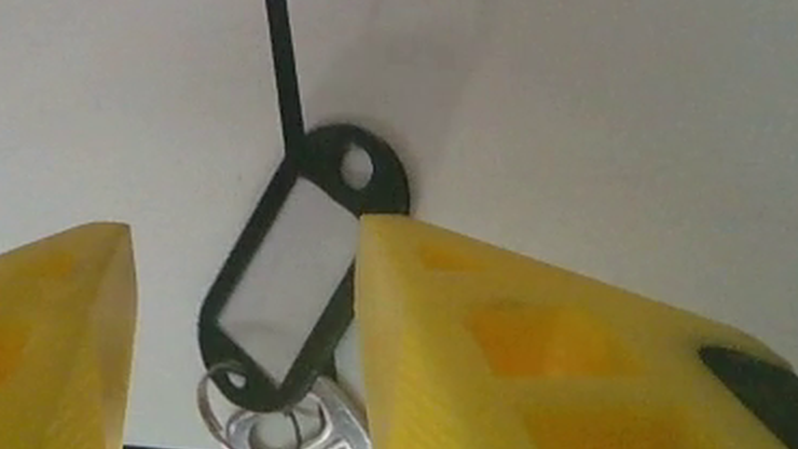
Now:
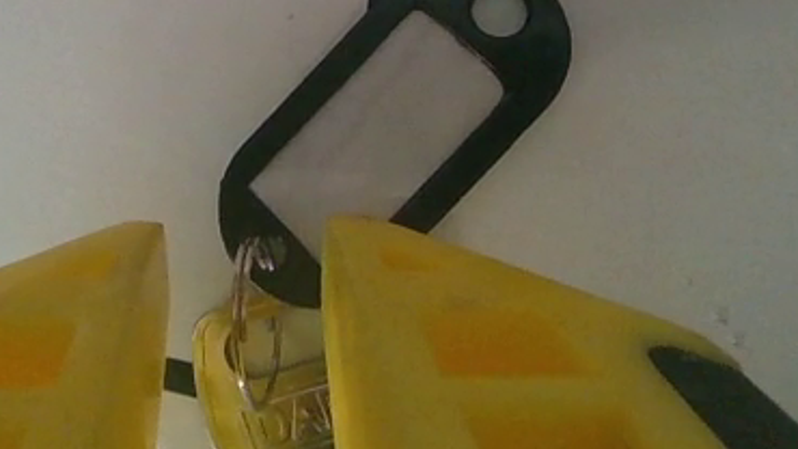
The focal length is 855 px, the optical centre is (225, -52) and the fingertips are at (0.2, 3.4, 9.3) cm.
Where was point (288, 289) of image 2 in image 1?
[252, 401]
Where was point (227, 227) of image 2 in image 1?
[205, 353]
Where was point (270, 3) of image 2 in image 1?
[213, 181]
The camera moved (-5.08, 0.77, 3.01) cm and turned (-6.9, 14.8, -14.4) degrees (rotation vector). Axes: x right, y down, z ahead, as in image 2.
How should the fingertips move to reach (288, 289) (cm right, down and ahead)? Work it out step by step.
Match in image 1: (252, 401)
Lens distortion: small
With the camera's turn undone = (252, 401) rotated by (6.9, -14.8, 14.4) degrees = (-67, 258)
Parallax in x = -67 - 288 = -355 px
Pixels from centre = -67 - 225 = -292 px
Depth = (focal length * move right - pixels from centre * move ahead) / parallax = (855 * (-5.08) - (-292) * 3.01) / (-355) = (-4343.4 - (-878.92)) / (-355) = -3464.48 / (-355) = 9.8 cm
Right of the camera = (x - centre x) * depth / focal length = (288 - 225) * 9.8 / 855 = 0.7 cm
Down from the camera = (y - centre y) * depth / focal length = (289 - (-52)) * 9.8 / 855 = 3.9 cm
Offset = (right, down, depth) - fingertips = (0.7, 3.9, 9.8) - (0.2, 3.4, 9.3) = (0.5, 0.5, 0.5) cm
Is that point where the fingertips would close? yes
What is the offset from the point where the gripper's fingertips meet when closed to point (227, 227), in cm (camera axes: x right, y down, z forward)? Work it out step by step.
Match in image 1: (205, 353)
Lens distortion: small
With the camera's turn undone = (205, 353) rotated by (6.9, -14.8, 14.4) degrees = (-104, 206)
Parallax in x = -104 - 227 = -331 px
Pixels from centre = -104 - 225 = -329 px
Depth = (focal length * move right - pixels from centre * move ahead) / parallax = (855 * (-5.08) - (-329) * 3.01) / (-331) = (-4343.4 - (-990.29)) / (-331) = -3353.11 / (-331) = 10.1 cm
Right of the camera = (x - centre x) * depth / focal length = (227 - 225) * 10.1 / 855 = 0.0 cm
Down from the camera = (y - centre y) * depth / focal length = (227 - (-52)) * 10.1 / 855 = 3.3 cm
Offset = (right, down, depth) - fingertips = (0.0, 3.3, 10.1) - (0.2, 3.4, 9.3) = (-0.2, -0.1, 0.8) cm
Is that point where the fingertips would close? maybe
